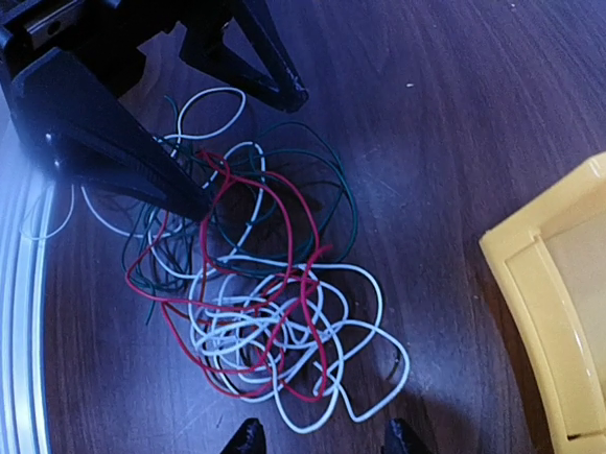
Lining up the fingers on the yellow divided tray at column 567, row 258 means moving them five inches to the right and one inch up.
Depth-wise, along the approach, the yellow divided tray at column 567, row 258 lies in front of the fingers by three inches.
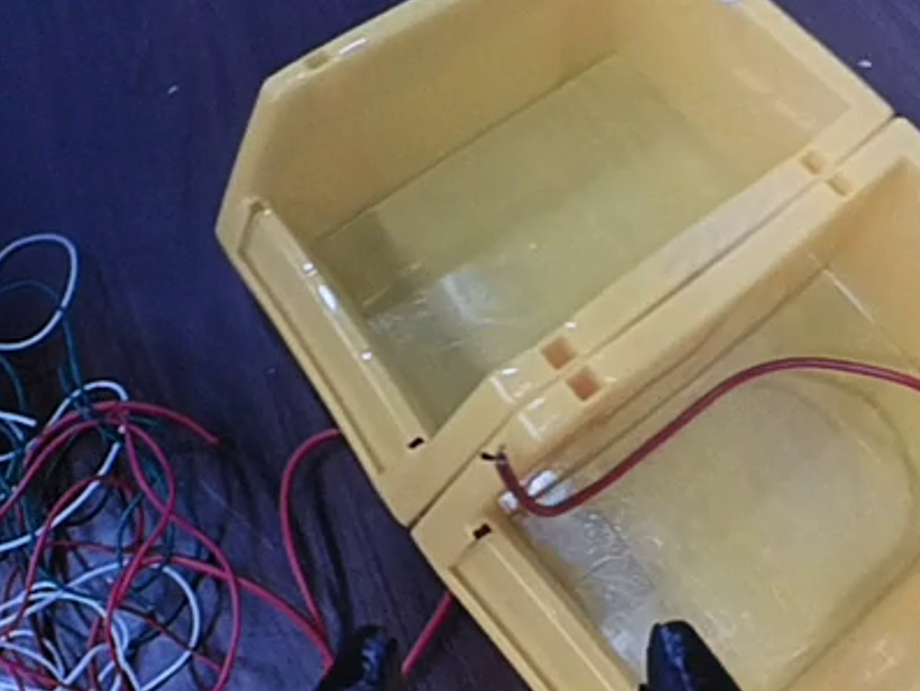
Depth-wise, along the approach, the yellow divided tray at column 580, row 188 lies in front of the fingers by eight inches.
